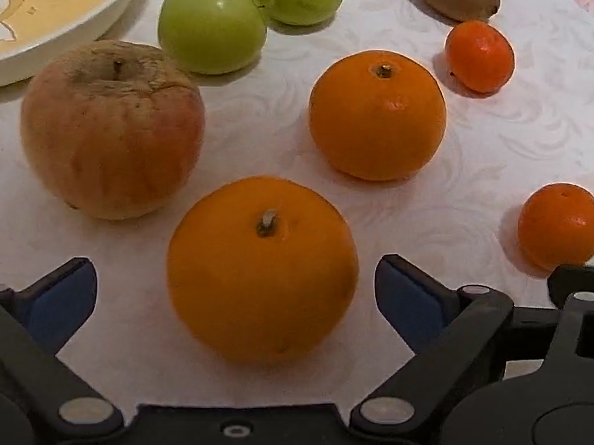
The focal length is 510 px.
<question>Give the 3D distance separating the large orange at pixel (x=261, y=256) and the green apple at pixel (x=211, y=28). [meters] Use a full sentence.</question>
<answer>A straight line from the large orange at pixel (x=261, y=256) to the green apple at pixel (x=211, y=28) would be 0.132 meters long.</answer>
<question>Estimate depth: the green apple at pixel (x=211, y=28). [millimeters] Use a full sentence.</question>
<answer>The distance from the camera to the green apple at pixel (x=211, y=28) is 238 millimeters.</answer>
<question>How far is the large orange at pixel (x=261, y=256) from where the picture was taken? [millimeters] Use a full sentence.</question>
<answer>The large orange at pixel (x=261, y=256) lies at roughly 141 millimeters from the camera.</answer>
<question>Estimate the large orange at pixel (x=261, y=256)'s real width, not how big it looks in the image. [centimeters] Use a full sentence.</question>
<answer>The large orange at pixel (x=261, y=256) is roughly 5.7 centimeters across.</answer>
